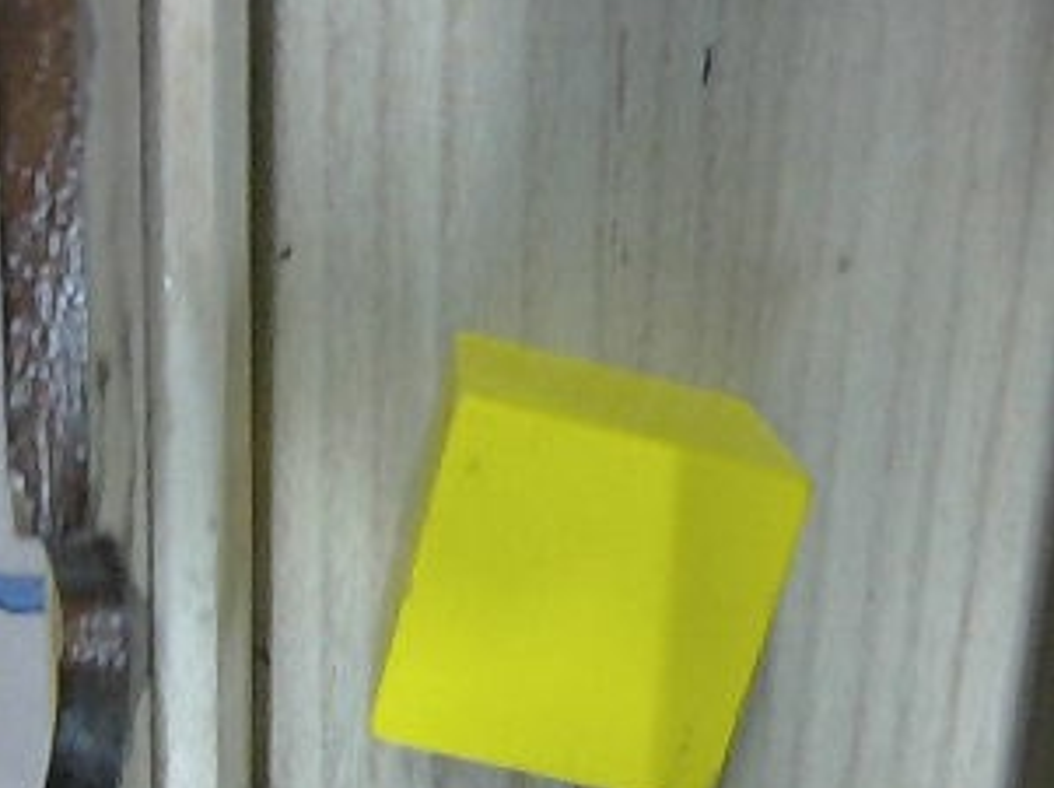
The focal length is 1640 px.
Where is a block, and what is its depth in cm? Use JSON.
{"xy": [611, 516], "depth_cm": 21.9}
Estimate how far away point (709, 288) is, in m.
0.258
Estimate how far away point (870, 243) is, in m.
0.258
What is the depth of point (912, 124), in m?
0.253
